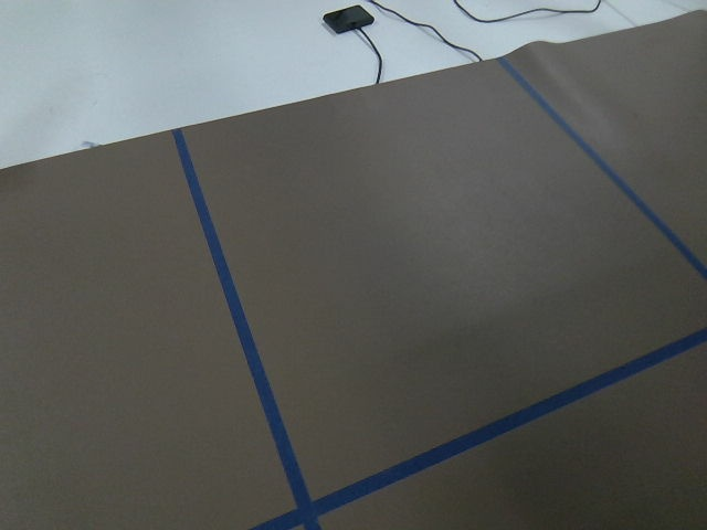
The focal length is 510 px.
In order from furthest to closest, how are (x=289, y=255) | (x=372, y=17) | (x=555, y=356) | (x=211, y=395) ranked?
(x=372, y=17), (x=289, y=255), (x=555, y=356), (x=211, y=395)

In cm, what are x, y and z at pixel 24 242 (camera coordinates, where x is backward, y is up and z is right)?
(-44.7, 2.2, -28.7)

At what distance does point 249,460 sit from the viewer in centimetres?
35.4

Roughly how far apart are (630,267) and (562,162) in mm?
134

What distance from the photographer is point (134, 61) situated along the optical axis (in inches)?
30.14

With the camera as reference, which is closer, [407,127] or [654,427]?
[654,427]

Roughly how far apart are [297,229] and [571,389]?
26.5cm

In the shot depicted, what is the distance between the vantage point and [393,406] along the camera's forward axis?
0.380 m

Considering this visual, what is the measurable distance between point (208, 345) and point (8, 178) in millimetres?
275

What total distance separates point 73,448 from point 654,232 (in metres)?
0.522

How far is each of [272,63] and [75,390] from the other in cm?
57.3

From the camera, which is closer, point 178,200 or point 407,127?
point 178,200

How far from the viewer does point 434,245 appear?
0.466 meters

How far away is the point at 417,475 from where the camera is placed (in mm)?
354

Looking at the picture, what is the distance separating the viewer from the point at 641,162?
1.768ft

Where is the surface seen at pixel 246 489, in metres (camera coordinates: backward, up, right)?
(-0.343, -0.149, -0.071)

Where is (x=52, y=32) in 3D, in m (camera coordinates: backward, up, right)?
(-0.798, 0.367, -0.471)

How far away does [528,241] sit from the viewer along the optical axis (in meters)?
0.473

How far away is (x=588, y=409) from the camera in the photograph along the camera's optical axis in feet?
1.265

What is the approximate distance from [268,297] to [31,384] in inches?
7.28

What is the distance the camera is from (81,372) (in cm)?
38.4

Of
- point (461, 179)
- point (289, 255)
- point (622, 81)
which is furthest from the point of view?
point (622, 81)

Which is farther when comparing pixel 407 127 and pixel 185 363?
pixel 407 127
